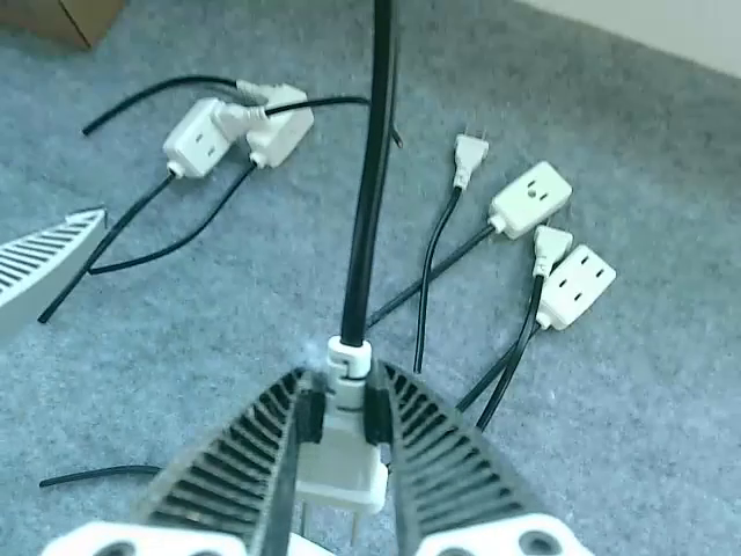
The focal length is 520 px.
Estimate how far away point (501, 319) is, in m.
0.331
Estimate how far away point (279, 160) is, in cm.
36.0
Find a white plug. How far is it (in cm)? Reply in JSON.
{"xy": [342, 469], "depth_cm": 12.8}
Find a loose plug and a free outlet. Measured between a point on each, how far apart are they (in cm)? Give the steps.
Loose plug: at (469, 154), depth ≈ 35.7 cm
Free outlet: at (532, 195), depth ≈ 33.9 cm
Difference in the image plane ≈ 4.8 cm
Depth difference = 35.7 − 33.9 = 1.8 cm
Distance = √(difference in the image plane² + depth difference²) = √(4.8² + 1.8²) = 5.1 cm
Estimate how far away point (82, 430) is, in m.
0.306
